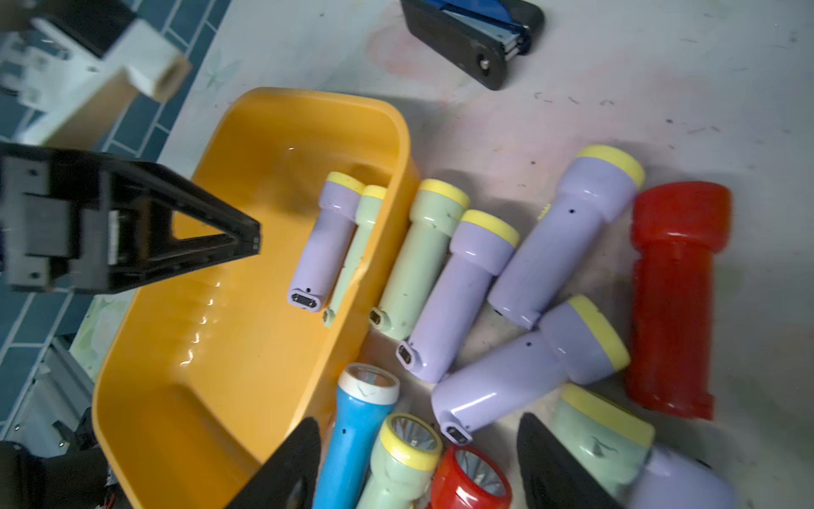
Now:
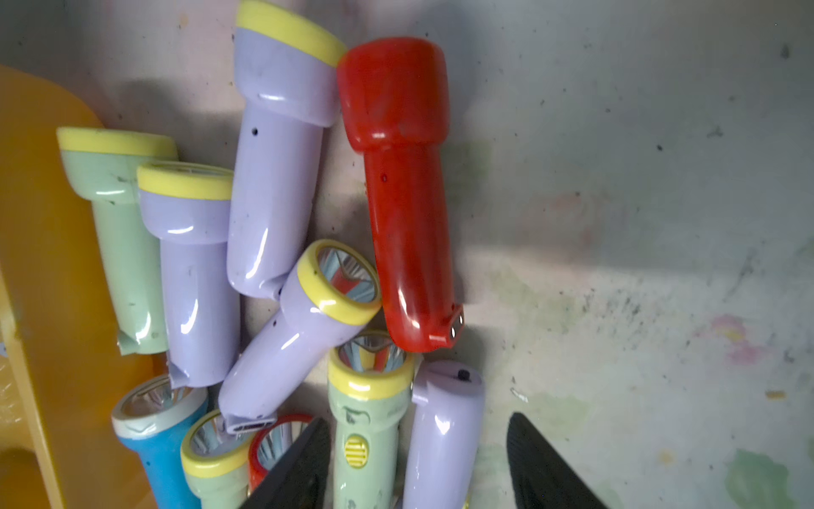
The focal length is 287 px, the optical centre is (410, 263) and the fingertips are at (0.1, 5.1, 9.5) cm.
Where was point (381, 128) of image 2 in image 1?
[686, 231]
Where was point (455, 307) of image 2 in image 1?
[706, 389]
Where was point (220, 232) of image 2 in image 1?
[497, 267]
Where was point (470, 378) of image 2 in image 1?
[713, 470]
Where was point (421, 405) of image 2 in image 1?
[658, 475]
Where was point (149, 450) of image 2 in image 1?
[354, 418]
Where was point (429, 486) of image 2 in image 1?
out of view
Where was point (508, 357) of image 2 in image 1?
[746, 474]
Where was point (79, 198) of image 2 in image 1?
[407, 220]
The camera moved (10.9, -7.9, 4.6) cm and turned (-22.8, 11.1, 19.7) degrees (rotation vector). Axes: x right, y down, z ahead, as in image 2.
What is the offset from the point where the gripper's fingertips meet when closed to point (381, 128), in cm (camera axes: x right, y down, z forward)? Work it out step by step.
Match in image 1: (686, 231)
Lens distortion: small
Without the rotation = (686, 231) rotated by (22.8, -11.1, -19.7) degrees = (589, 29)
Shift in x = 589 - 381 = 208 px
Pixels from centre = 589 - 410 = 179 px
Depth = (focal length × move right - pixels from centre × move ahead) / shift = (287 × 10.9 - 179 × 4.6) / 208 = (3128.3 - 823.4) / 208 = 2304.9 / 208 = 11.1 cm
Right of the camera ≈ -1.1 cm
Down from the camera ≈ -4.9 cm
From the fingertips = (right, down, depth) - fingertips = (-1.1, -4.9, 11.1) - (0.1, 5.1, 9.5) = (-1.2, -10.0, 1.6) cm
Would the fingertips close on that exact spot? no
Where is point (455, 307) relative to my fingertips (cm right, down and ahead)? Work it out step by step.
Match in image 1: (706, 389)
Lens distortion: small
Without the rotation = (706, 389) rotated by (22.8, -11.1, -19.7) degrees = (607, 182)
Shift in x = 607 - 455 = 152 px
Pixels from centre = 607 - 410 = 197 px
Depth = (focal length × move right - pixels from centre × move ahead) / shift = (287 × 10.9 - 197 × 4.6) / 152 = (3128.3 - 906.2) / 152 = 2222.1 / 152 = 14.6 cm
Right of the camera = (x - centre x) × depth / focal length = (455 - 410) × 14.6 / 287 = 2.3 cm
Down from the camera = (y - centre y) × depth / focal length = (307 - 263) × 14.6 / 287 = 2.2 cm
From the fingertips = (right, down, depth) - fingertips = (2.3, 2.2, 14.6) - (0.1, 5.1, 9.5) = (2.2, -2.9, 5.1) cm
Would the fingertips close on that exact spot? no
